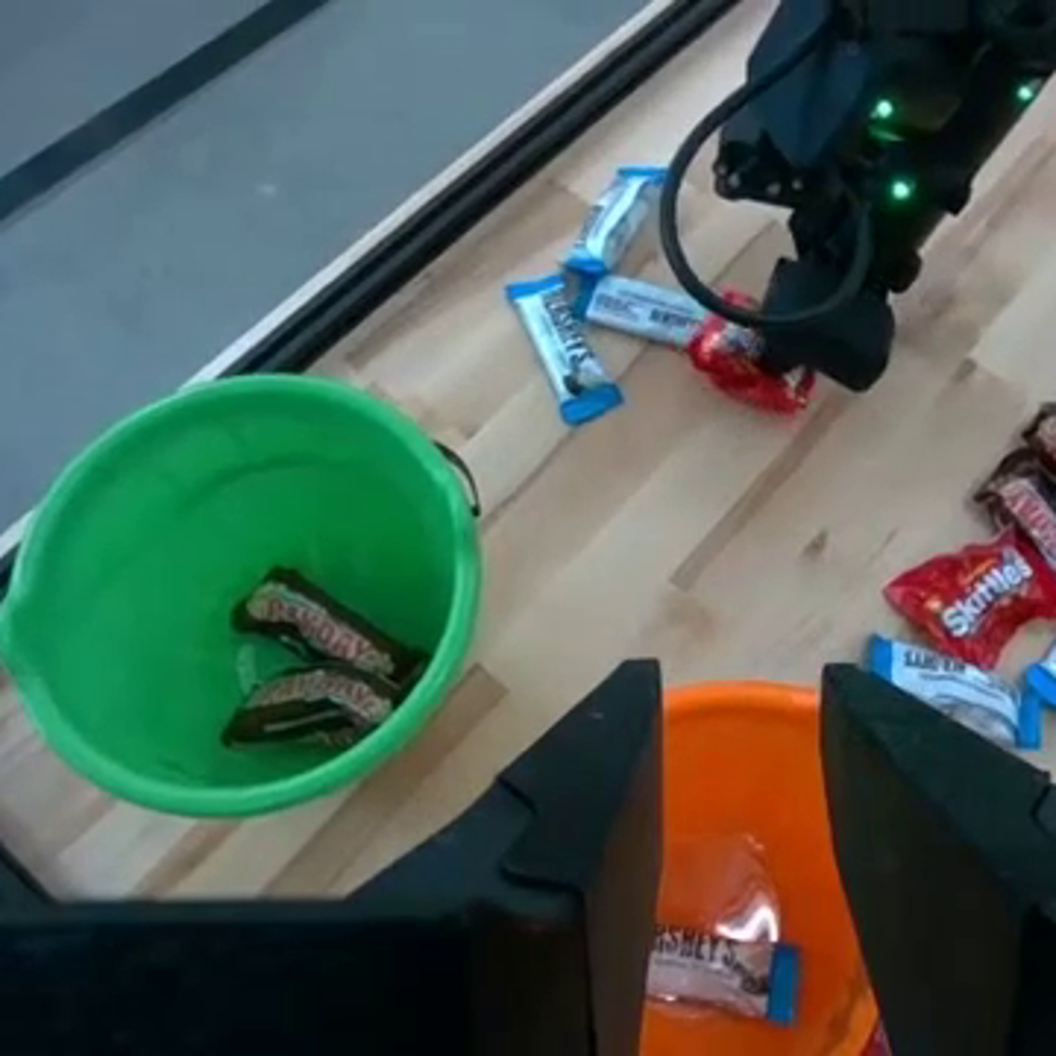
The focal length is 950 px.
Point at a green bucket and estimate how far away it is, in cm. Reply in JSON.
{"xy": [242, 588], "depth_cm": 45.2}
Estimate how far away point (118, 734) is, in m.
0.345
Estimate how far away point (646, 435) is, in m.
0.524
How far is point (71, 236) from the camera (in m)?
1.516
